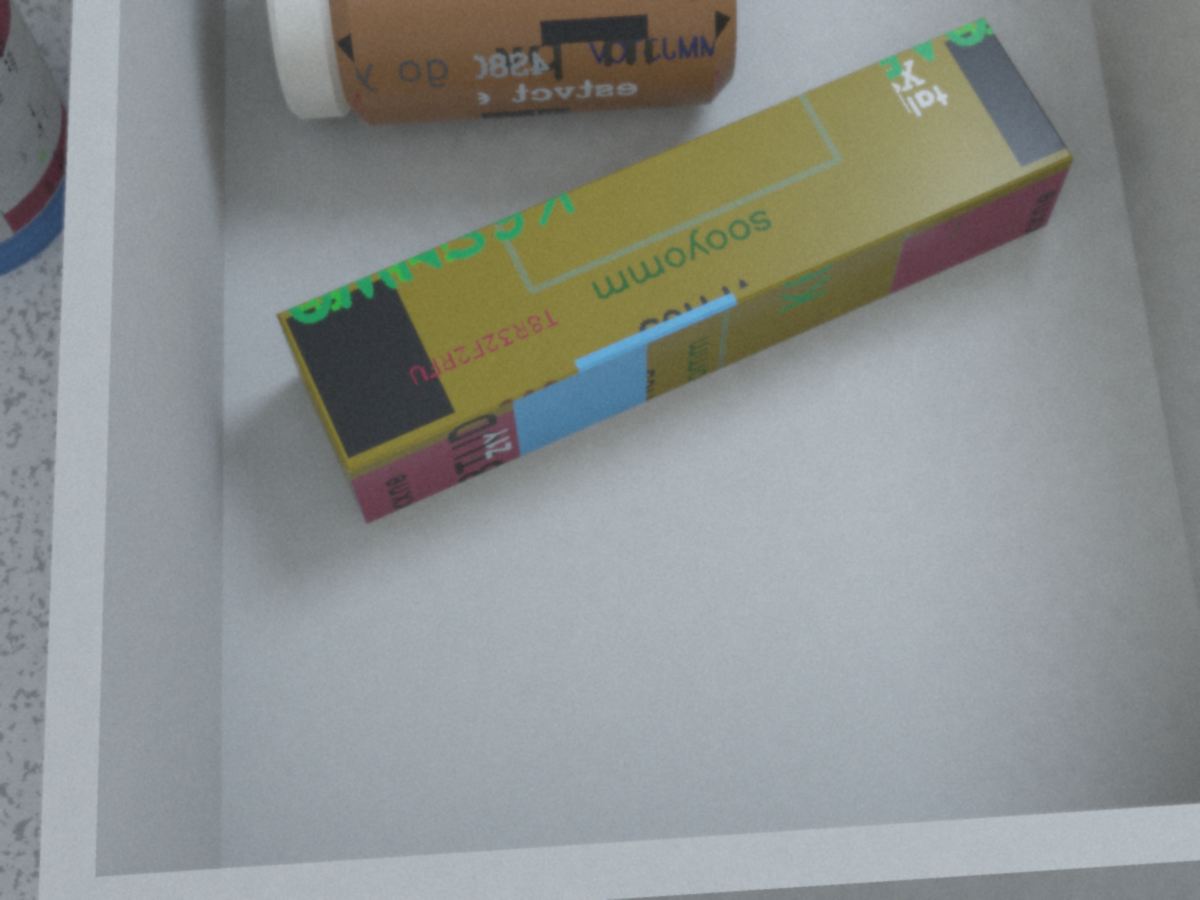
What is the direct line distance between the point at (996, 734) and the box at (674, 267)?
0.137 m.
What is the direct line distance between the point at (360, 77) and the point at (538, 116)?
0.066 m.
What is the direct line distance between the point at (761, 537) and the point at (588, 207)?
0.093 m.
